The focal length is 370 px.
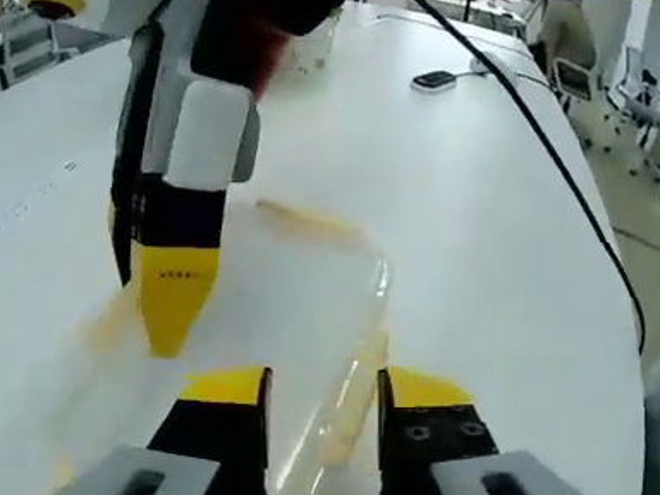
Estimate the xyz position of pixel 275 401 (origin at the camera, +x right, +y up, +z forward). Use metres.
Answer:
(-0.032, -0.093, 0.203)

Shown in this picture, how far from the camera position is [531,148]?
467 mm

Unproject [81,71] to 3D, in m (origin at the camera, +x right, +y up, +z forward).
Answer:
(-0.589, 0.391, 0.632)

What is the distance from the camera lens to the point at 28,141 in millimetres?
394

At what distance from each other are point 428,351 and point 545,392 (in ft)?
0.305

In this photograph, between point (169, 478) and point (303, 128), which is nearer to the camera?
point (169, 478)

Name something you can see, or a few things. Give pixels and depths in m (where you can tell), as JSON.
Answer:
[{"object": "black cable", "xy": [556, 158]}, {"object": "broad white round table", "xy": [504, 205], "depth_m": 0.358}]

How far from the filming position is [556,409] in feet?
0.645

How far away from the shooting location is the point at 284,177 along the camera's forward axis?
36.5 cm

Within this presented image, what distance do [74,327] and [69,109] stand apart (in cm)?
47.1

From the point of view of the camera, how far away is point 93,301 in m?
0.233

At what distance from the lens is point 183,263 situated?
0.117 metres

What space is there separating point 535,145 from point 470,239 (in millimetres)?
286

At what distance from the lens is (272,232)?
306mm

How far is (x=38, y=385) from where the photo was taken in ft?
0.575

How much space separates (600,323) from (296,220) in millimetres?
289

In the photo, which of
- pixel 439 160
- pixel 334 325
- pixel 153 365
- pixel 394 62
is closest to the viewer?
pixel 153 365

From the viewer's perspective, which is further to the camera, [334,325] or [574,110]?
[574,110]
